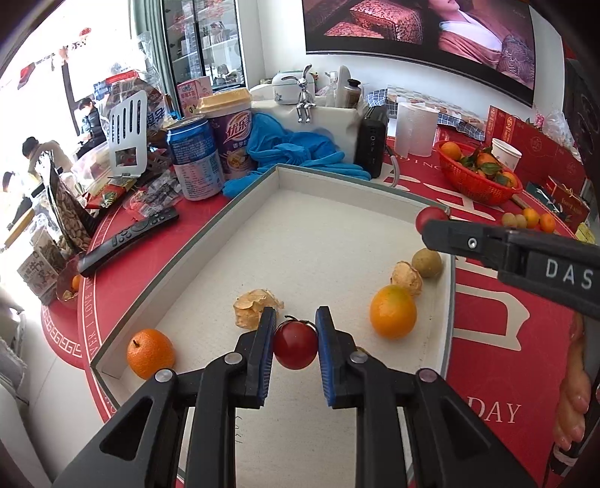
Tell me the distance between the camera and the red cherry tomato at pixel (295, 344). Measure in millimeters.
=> 99 millimetres
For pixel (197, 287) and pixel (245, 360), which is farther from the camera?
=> pixel (197, 287)
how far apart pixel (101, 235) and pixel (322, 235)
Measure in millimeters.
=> 333 millimetres
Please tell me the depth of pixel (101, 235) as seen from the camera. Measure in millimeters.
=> 267 millimetres
